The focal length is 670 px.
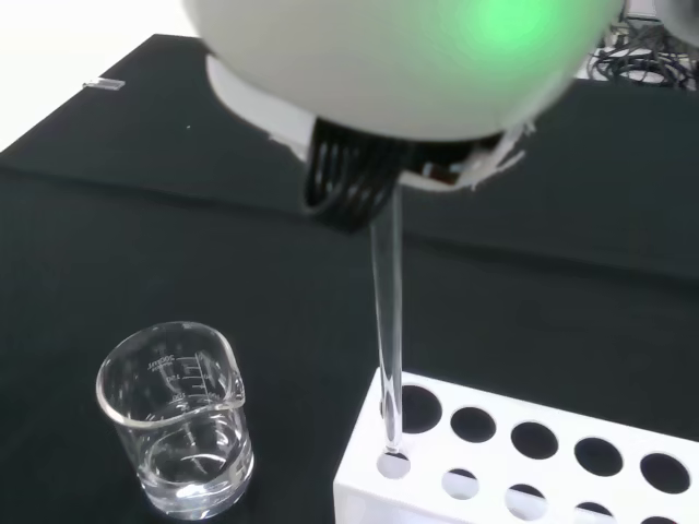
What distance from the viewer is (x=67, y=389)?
1.500 ft

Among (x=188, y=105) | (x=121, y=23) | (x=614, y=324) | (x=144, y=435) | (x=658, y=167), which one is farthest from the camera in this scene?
(x=121, y=23)

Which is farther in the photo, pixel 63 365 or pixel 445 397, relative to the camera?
pixel 63 365

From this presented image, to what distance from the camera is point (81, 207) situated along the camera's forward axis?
0.616m

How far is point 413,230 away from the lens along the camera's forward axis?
1.904ft

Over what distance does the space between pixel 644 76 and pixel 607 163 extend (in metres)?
2.186

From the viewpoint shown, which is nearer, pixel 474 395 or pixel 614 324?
pixel 474 395

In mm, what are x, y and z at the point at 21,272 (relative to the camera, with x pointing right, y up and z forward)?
(-271, -8, 550)

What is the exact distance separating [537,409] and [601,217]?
0.999 ft

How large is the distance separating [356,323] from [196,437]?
18.2cm

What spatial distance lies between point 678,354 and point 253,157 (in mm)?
424

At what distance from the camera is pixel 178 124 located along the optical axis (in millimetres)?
732

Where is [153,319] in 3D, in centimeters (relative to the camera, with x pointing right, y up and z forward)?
(-15.0, -4.3, 50.6)

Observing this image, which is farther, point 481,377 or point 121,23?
point 121,23

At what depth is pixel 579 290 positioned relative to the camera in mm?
518

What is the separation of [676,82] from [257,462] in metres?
2.682

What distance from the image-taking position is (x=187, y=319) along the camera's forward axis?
1.656 feet

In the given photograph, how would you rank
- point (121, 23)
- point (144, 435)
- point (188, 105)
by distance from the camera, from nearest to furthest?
point (144, 435)
point (188, 105)
point (121, 23)

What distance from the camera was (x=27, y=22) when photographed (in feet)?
3.191

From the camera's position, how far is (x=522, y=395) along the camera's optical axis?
1.455 feet

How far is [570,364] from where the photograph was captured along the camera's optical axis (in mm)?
463

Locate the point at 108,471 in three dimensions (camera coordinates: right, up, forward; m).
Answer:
(-0.148, -0.126, 0.408)

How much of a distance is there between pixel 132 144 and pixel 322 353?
0.360 m
